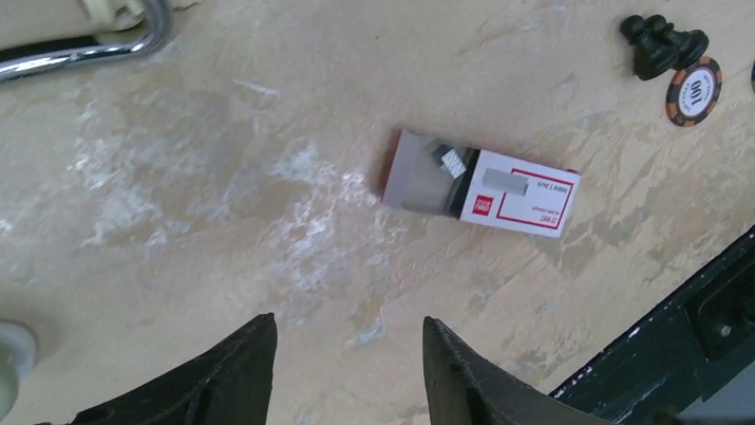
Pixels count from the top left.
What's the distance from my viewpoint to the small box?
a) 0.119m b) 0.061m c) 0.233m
c
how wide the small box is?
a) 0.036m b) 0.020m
a
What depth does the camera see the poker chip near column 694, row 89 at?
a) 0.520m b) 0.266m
b
